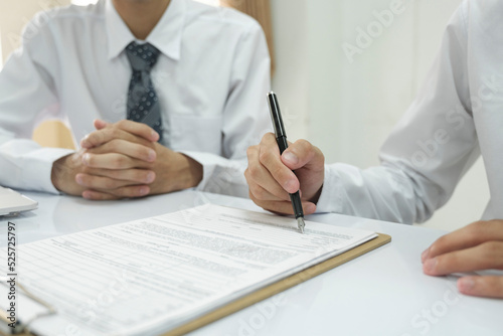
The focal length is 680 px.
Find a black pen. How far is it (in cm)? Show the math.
Pixel: (282, 148)
Endpoints: (271, 92), (303, 232)
Size in pixels = √((303 - 271)² + (232 - 92)²) = 144 px
Actual size ≈ 13.3 cm
Distance = focal length · actual size / size in pixels = 680 · 13.3 / 144 = 62.8 cm
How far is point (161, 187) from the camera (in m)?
0.765
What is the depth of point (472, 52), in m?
0.685
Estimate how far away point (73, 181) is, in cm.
76.0
